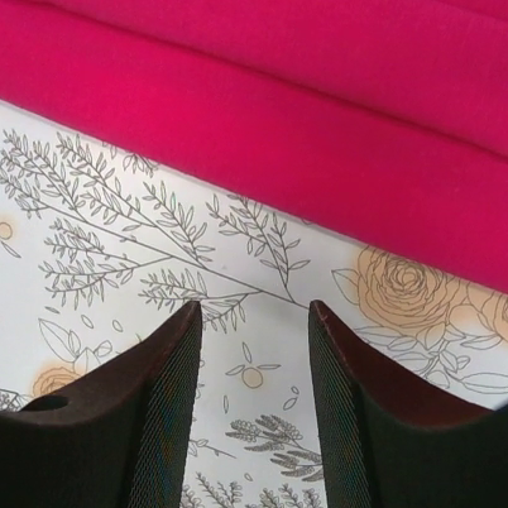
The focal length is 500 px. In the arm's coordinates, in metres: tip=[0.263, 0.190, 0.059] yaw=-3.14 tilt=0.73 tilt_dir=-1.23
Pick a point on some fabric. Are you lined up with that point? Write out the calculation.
Fabric: at (402, 110)
Going straight down, the gripper lands at: (289, 275)
Offset right in the image ≈ 0.039 m
Offset up in the image ≈ 0.061 m
Image right, in the arm's axes = (cos(yaw), sin(yaw)) = (cos(-3.14), sin(-3.14)) = (-1.000, -0.002)
Image up, in the arm's axes = (-sin(yaw), cos(yaw)) = (0.002, -1.000)
Move = offset right × image right + offset up × image up = 0.039 × (-1.000, -0.002) + 0.061 × (0.002, -1.000) = (-0.039, -0.061) m
Goal = tip + move = (0.263, 0.190) + (-0.039, -0.061) = (0.224, 0.129) m
Length of the move = √((-0.039)² + (-0.061)²) = 0.072 m
Lined up (within 0.02 m)? 0.072 ≥ 0.02, so no
